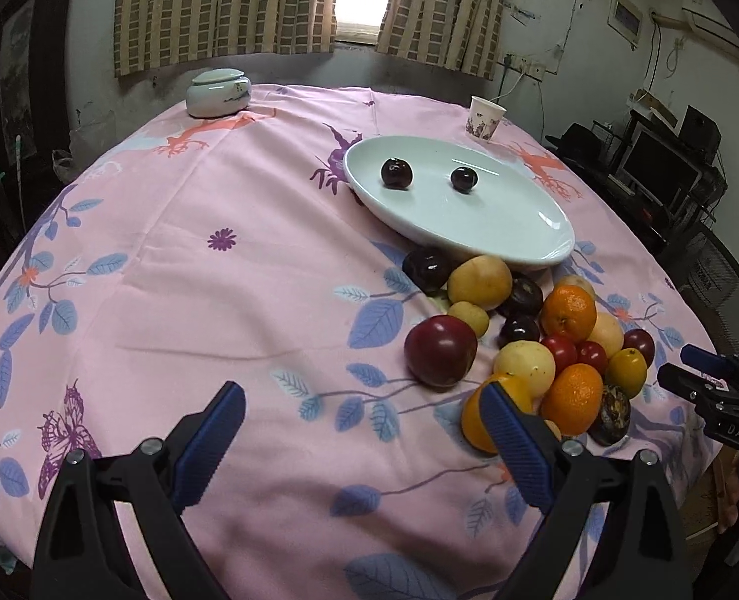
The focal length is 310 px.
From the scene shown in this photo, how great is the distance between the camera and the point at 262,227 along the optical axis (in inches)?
9.62

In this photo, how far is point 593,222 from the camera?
36.4 centimetres

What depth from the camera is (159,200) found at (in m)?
0.252

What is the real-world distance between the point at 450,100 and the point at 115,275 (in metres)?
1.332

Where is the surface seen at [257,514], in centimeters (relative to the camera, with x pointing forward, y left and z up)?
(10.5, 4.9, -9.6)

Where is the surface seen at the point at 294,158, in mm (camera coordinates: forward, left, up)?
(331, 88, 169)

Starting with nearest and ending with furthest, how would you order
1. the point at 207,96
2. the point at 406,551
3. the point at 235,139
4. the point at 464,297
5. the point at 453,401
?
the point at 406,551
the point at 453,401
the point at 464,297
the point at 235,139
the point at 207,96

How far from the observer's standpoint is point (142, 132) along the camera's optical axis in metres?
0.372

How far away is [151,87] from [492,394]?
1.512 meters

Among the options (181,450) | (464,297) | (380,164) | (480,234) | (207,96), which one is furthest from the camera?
(207,96)

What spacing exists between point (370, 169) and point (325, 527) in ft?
1.037

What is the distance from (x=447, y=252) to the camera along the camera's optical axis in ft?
0.710

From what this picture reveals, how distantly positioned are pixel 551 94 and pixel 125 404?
1.701m

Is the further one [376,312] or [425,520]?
[376,312]

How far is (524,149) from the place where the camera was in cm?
52.5

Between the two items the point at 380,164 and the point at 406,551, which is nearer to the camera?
the point at 406,551

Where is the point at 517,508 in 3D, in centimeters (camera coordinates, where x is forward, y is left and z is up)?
(10.7, -7.1, -9.8)

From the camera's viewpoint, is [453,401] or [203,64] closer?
[453,401]

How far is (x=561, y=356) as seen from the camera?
6.81 inches

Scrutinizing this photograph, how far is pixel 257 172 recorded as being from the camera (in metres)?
0.306

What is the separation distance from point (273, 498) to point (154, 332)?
5.02 inches

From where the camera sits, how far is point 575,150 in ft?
3.312

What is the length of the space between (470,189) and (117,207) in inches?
15.75
